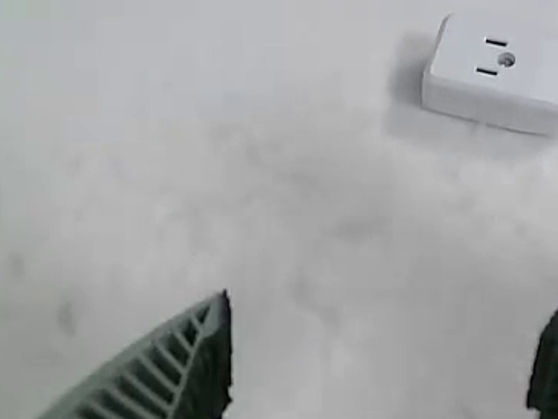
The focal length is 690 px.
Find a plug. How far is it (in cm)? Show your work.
Position in the image: (496, 75)
Endpoints: (501, 127), (524, 30)
Span in the image = sqrt((524 - 501)^2 + (127 - 30)^2) = 100 px
True span ≈ 3.3 cm
Depth = focal length * true span / span in the image = 690 * 3.3 / 100 = 22.8 cm
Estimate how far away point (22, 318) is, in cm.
23.4
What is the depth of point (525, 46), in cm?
22.9
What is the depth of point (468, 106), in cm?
23.3
